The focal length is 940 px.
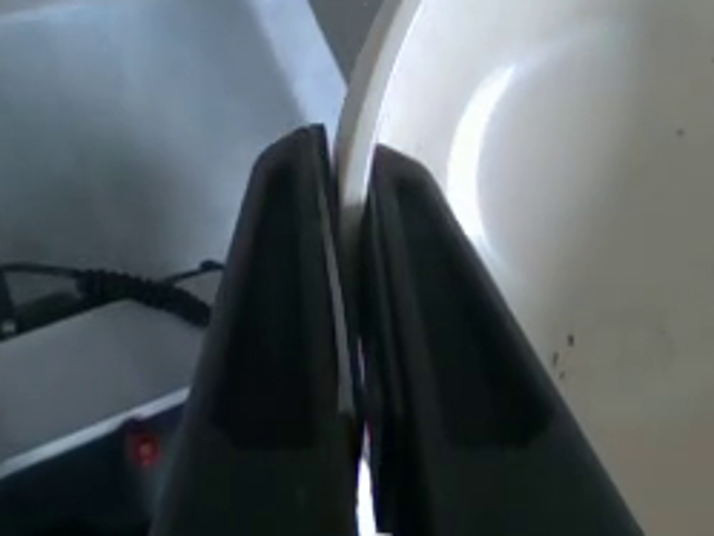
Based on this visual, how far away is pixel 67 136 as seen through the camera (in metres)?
0.927

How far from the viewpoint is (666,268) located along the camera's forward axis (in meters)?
0.181

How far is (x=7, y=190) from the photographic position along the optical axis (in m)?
0.895

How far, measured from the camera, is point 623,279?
17.9cm

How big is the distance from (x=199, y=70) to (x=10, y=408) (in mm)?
467

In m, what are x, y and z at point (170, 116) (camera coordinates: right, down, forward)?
(-0.203, -0.165, 0.990)

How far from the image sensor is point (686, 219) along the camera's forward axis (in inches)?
7.10

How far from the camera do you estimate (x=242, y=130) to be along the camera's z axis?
1.041 metres

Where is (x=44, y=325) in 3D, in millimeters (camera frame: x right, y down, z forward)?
(-249, 45, 728)

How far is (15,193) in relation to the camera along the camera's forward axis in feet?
2.948

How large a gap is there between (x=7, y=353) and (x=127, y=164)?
329 mm

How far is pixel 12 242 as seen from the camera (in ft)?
2.946

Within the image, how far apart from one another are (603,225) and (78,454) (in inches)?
23.66

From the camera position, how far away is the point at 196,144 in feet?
3.313

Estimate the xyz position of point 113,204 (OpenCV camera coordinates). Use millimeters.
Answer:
(-256, -66, 957)
